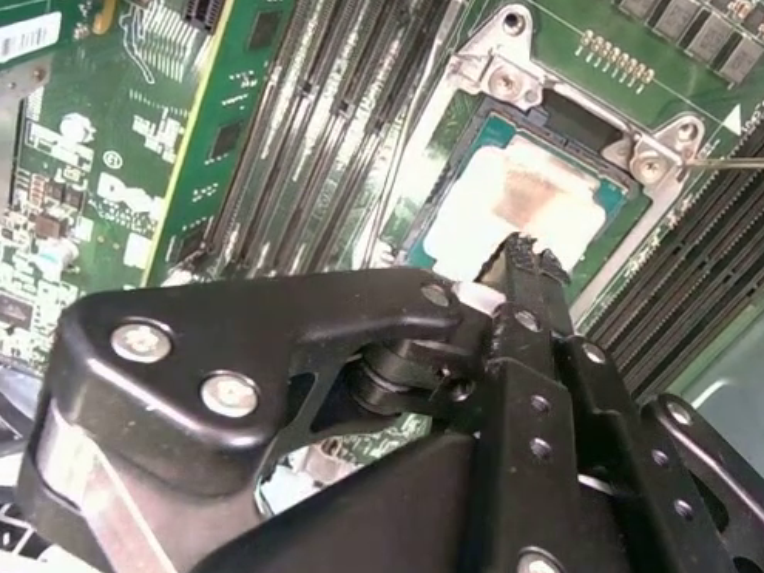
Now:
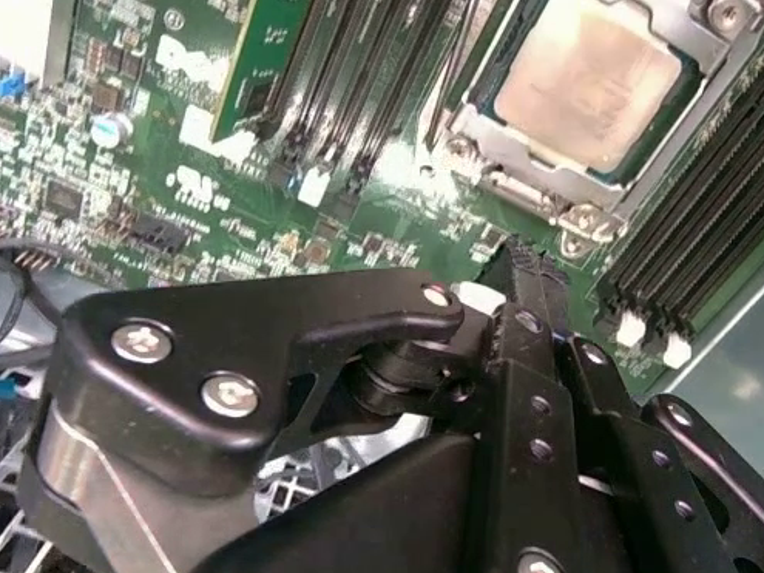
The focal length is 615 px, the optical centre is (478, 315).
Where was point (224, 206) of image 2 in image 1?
hidden
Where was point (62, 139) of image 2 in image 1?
[10, 259]
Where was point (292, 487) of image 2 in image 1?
out of view
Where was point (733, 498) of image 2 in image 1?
on the gripper
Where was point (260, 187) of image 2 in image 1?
hidden
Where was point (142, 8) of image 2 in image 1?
[81, 149]
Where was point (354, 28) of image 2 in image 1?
[286, 172]
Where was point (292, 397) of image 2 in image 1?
on the gripper
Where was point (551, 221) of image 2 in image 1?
hidden
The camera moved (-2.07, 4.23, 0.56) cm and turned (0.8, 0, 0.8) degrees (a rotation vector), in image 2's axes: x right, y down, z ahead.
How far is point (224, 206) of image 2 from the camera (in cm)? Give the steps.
In image 1: hidden, so can't triangulate
Estimated depth ≈ 20.2 cm
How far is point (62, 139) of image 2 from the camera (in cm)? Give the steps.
In image 1: (10, 259)
Lens distortion: too large to triangulate
Estimated depth ≈ 19.0 cm
